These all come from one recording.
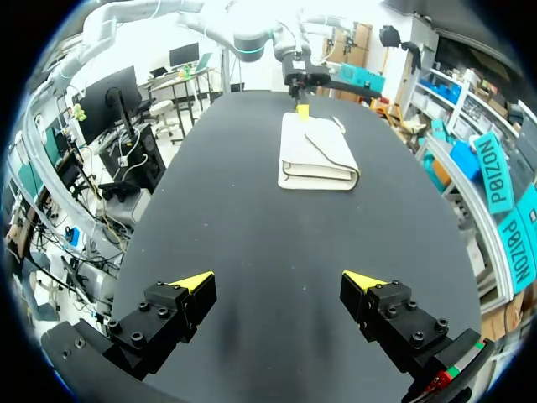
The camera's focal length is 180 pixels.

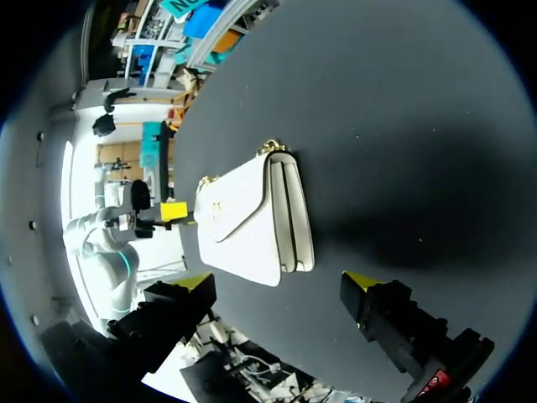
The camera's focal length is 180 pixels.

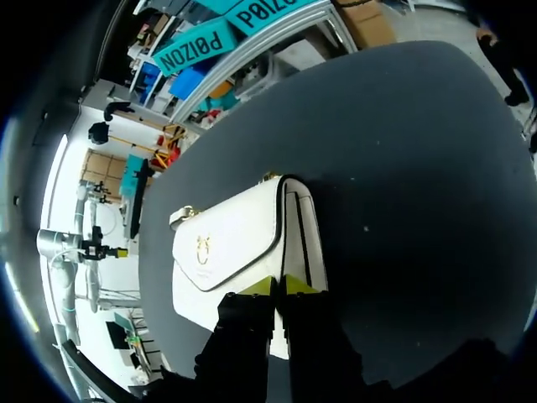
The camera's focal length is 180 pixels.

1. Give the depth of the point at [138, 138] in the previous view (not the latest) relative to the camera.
2.352m
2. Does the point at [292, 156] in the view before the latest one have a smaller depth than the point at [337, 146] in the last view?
no
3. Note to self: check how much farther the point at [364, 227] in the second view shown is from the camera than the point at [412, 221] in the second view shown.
0.034m
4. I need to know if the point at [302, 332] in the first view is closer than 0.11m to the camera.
no
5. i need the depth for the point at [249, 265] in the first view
0.216m
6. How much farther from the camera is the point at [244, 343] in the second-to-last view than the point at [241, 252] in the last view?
0.934m
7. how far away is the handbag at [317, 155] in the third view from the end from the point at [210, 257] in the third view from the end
0.226m
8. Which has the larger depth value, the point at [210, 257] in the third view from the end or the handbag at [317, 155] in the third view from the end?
the handbag at [317, 155] in the third view from the end
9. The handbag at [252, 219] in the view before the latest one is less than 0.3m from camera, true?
yes
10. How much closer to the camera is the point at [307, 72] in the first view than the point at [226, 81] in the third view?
1.090m
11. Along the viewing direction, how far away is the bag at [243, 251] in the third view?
0.136m
